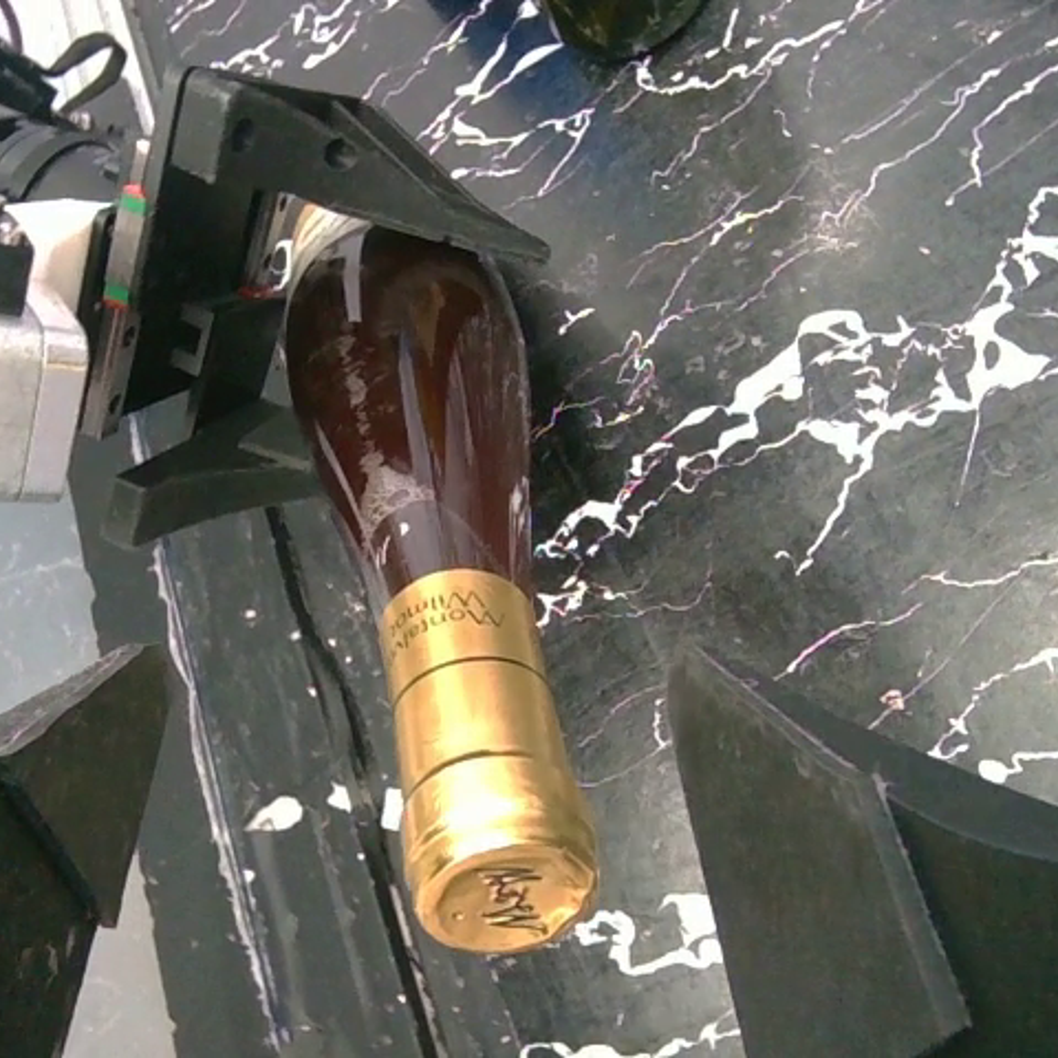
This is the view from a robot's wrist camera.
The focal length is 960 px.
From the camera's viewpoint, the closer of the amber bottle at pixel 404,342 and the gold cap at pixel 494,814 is the gold cap.
